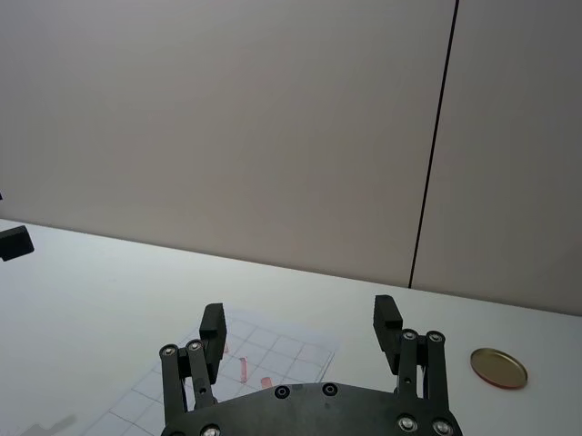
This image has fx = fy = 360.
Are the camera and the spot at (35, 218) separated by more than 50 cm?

Yes

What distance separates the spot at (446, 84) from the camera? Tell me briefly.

48.0 cm or so.

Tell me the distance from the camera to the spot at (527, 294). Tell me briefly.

55.3 cm.

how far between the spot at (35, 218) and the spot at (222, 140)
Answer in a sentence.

I'd say 54.0 cm.

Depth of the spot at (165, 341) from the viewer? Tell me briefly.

Somewhere near 49.2 cm.

